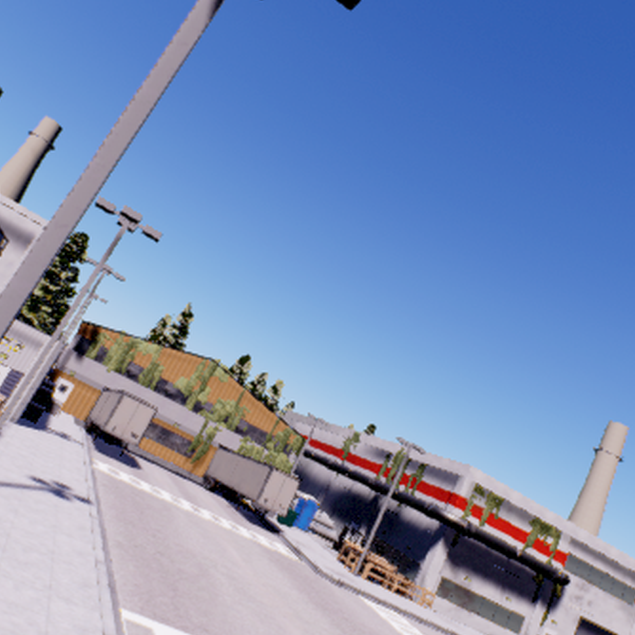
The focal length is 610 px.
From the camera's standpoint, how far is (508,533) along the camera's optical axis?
1974 inches

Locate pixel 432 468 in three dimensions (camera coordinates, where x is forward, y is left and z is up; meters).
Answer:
(53.46, -10.07, -13.19)

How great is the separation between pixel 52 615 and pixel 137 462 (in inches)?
1336

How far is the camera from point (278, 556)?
36839 millimetres

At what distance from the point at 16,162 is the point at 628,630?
8087 centimetres

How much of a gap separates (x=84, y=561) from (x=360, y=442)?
5099cm

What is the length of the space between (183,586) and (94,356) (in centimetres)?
3791

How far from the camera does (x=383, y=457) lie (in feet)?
202

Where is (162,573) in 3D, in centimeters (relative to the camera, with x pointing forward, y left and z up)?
(2129, 530, -877)

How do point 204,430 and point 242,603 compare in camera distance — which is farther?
point 204,430

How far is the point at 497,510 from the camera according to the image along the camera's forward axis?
163ft

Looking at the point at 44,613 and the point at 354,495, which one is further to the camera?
the point at 354,495

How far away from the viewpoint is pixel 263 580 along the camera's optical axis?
28.1 m

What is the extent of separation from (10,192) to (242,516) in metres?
50.2

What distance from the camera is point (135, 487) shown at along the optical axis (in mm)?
35150

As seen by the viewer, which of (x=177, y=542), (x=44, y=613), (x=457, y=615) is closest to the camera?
(x=44, y=613)

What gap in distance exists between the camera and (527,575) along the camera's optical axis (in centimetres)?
5063

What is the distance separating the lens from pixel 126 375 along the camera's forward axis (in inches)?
2218

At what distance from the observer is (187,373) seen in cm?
5825

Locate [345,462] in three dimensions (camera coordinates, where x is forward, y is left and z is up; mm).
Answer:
(67546, -3087, -16004)

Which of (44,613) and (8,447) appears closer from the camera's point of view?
(44,613)

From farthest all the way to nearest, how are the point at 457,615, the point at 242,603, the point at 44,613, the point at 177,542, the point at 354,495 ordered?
1. the point at 354,495
2. the point at 457,615
3. the point at 177,542
4. the point at 242,603
5. the point at 44,613

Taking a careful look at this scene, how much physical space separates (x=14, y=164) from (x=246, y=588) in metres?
65.3
